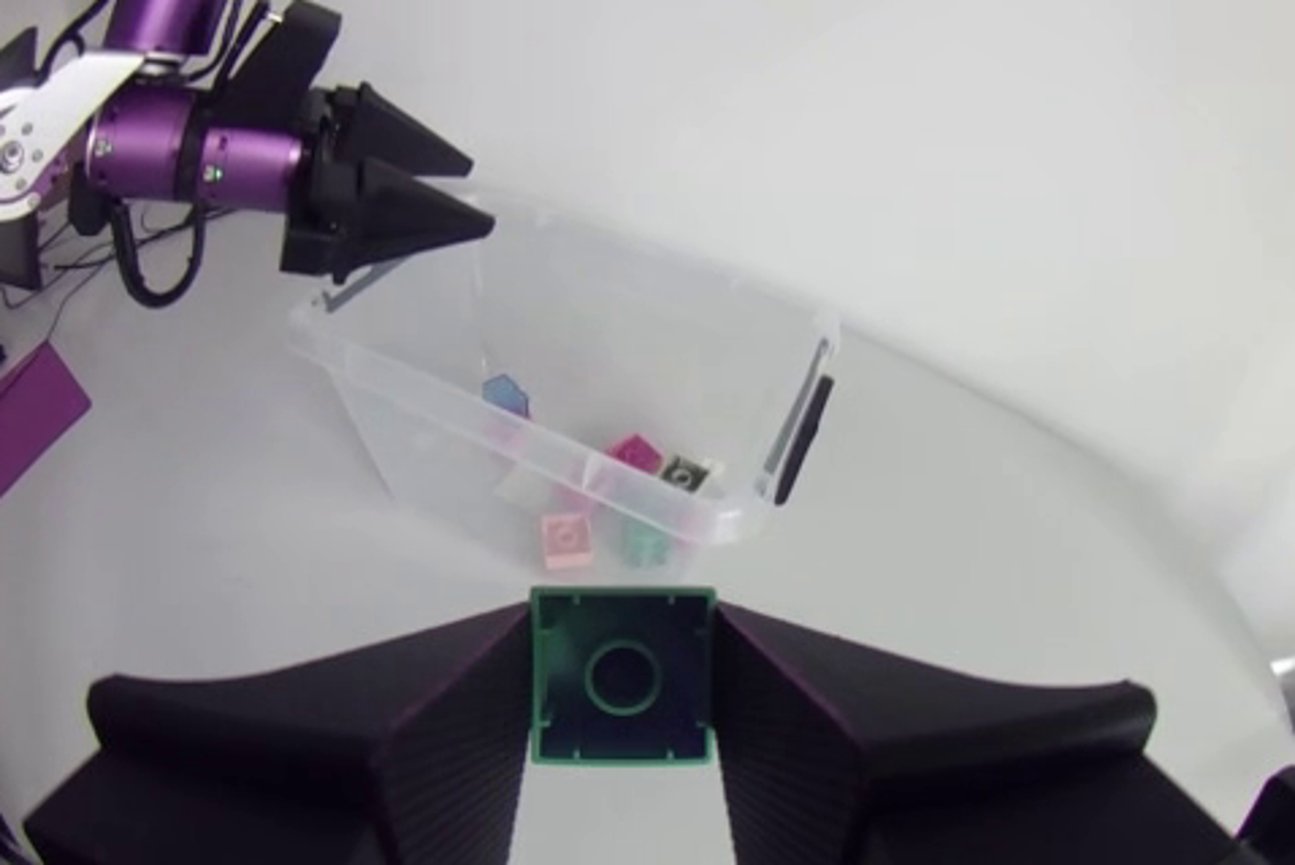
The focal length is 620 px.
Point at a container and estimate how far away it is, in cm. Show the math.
Pixel: (646, 345)
Endpoints: (492, 545), (601, 230)
Apparent size = sqrt((601 - 492)^2 + (545 - 230)^2) = 333 px
True size ≈ 22.0 cm
Depth = focal length * true size / apparent size = 620 * 22.0 / 333 = 41.0 cm
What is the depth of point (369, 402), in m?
0.343
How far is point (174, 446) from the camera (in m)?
0.454
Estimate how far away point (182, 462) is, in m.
0.445
